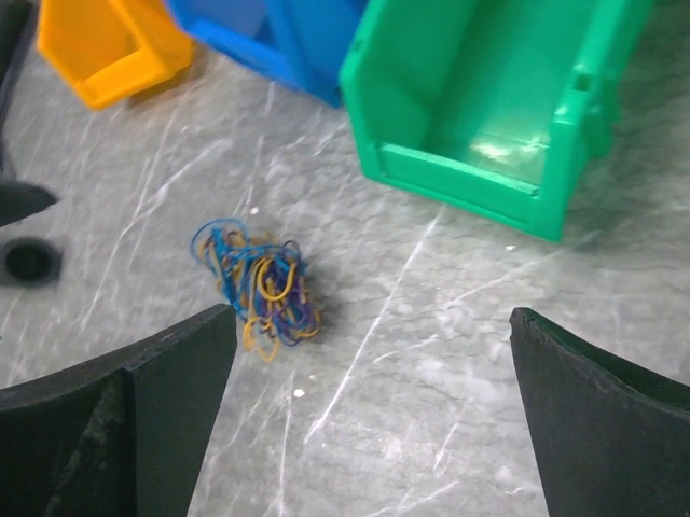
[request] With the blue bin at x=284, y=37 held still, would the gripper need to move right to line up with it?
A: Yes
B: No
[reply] B
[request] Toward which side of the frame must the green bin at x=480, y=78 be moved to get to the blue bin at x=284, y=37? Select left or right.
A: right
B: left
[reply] B
